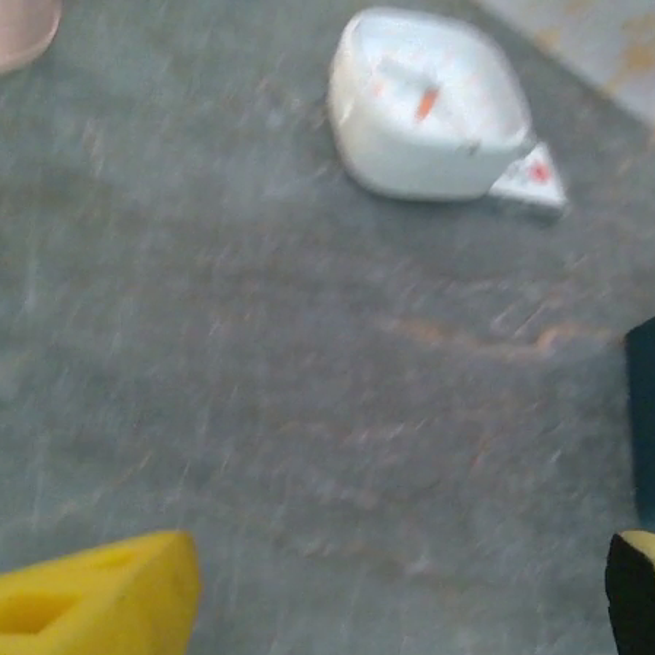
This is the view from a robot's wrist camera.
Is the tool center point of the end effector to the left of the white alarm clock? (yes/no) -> yes
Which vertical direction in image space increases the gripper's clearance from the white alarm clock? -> down
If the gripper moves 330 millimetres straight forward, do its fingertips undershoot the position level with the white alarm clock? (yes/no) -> no
